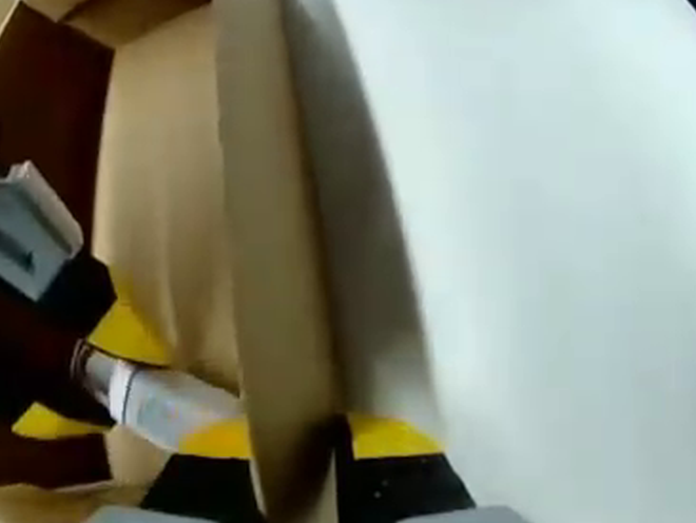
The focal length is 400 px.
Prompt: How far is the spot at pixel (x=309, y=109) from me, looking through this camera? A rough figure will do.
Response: 182 mm.

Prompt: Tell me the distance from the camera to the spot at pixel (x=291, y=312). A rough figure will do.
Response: 115 mm.

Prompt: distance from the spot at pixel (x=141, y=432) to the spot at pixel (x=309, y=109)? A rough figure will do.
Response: 164 mm.

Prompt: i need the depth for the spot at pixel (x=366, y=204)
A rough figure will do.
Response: 166 mm.

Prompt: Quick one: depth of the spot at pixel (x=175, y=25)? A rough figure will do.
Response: 220 mm.

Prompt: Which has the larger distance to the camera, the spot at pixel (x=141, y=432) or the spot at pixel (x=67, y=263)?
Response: The spot at pixel (x=141, y=432).

